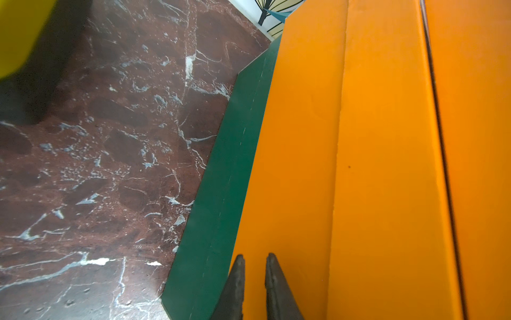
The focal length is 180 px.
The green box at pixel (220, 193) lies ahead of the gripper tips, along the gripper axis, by 10 centimeters.
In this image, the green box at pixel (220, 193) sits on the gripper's left.
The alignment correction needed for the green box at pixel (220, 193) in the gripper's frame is 4 centimeters to the left and 3 centimeters down.
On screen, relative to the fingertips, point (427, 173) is higher.
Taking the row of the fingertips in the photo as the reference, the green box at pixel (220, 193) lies above it.
